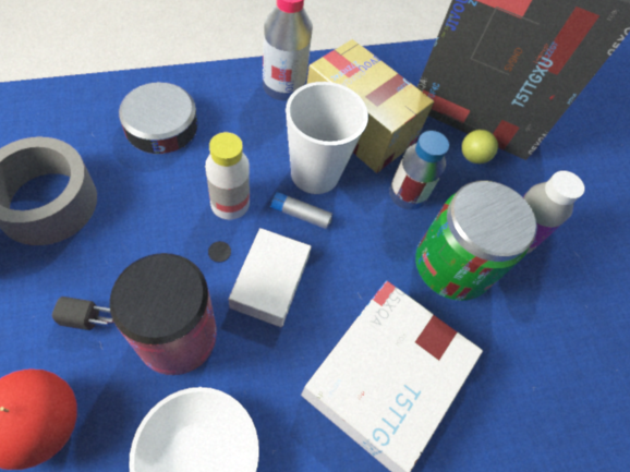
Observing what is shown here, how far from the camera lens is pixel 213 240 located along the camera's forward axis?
523 mm

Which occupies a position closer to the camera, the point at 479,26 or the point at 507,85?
the point at 479,26

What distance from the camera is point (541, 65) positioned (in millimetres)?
513

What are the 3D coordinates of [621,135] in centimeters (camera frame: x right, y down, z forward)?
(39.7, -13.1, 65.7)

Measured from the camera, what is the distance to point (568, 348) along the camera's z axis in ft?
1.678

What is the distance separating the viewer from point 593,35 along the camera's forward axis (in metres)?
0.466

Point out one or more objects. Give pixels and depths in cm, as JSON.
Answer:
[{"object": "battery", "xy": [301, 210], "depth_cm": 53.2}, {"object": "ball", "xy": [480, 146], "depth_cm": 57.7}, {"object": "coin", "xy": [219, 251], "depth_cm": 51.5}]

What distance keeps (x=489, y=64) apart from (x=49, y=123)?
19.82 inches

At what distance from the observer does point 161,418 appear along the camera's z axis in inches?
16.50

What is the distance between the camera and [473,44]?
52.8 centimetres

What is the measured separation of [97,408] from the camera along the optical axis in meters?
0.435

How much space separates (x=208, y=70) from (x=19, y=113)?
0.232 metres

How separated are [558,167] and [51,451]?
60.9 centimetres

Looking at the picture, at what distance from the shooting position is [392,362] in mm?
444

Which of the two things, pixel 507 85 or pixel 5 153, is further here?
pixel 507 85

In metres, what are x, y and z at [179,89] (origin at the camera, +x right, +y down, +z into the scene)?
(-0.158, -0.170, 0.568)

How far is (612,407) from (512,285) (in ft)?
0.461
